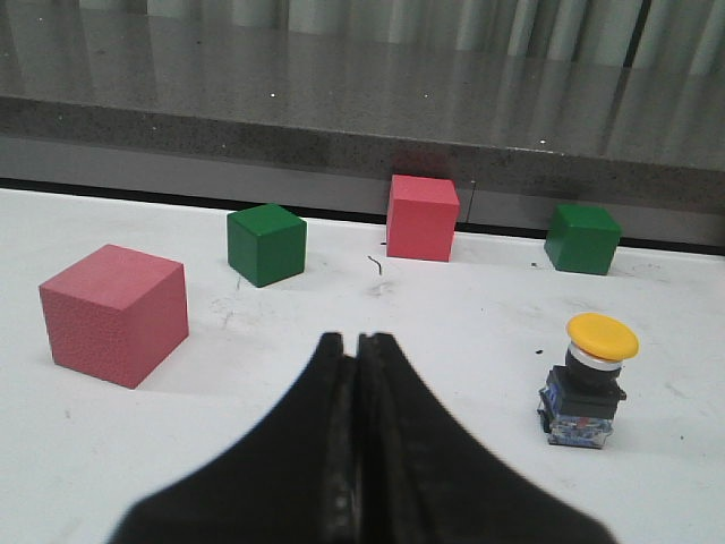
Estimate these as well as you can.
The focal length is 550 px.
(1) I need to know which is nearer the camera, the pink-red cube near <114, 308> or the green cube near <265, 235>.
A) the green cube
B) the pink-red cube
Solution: B)
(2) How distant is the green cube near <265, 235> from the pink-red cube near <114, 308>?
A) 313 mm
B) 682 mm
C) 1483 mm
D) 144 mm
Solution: D)
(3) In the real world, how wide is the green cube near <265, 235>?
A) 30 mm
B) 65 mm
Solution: B)
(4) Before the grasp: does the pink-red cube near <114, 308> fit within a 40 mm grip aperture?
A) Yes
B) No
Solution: B)
